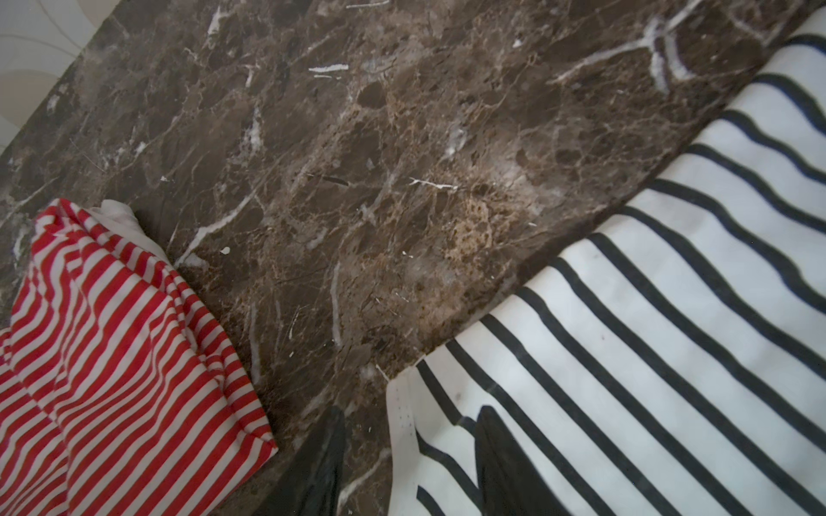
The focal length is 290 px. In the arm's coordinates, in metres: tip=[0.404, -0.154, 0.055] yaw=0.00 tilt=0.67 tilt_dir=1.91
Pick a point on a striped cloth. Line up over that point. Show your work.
Striped cloth: pixel (646, 366)
Going straight down, the gripper lands at: (427, 394)
Gap right in the image: about 0.090 m
Gap up in the image: about 0.012 m
Image right, in the arm's axes = (cos(yaw), sin(yaw)) = (cos(0.00), sin(0.00)) = (1.000, 0.000)
Image up, in the arm's axes = (-sin(yaw), cos(yaw)) = (0.000, 1.000)
Move = gap right * image right + gap up * image up = 0.090 * (1.000, 0.000) + 0.012 * (0.000, 1.000) = (0.090, 0.012) m
Target = tip + move = (0.404, -0.154) + (0.090, 0.012) = (0.494, -0.142) m
Distance to move = sqrt(0.090^2 + 0.012^2) = 0.091 m
Lined up already (within 0.02 m)? 0.091 >= 0.02, so no
